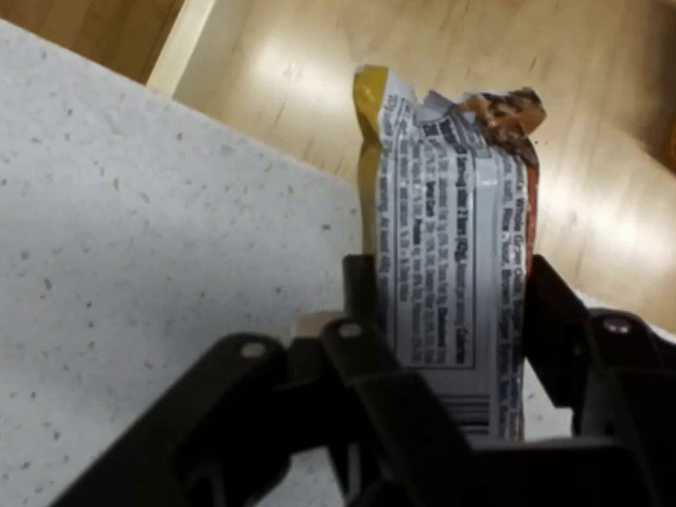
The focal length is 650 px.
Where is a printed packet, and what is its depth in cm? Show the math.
Position in the image: (450, 164)
Opposite edges: (365, 249), (529, 261)
Size in pixels = √((529 - 365)² + (261 - 249)²) = 164 px
True size ≈ 3.8 cm
Distance = focal length · true size / size in pixels = 650 · 3.8 / 164 = 15.1 cm
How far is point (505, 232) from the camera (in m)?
0.150
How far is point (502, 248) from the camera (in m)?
0.151
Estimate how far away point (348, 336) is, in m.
0.123
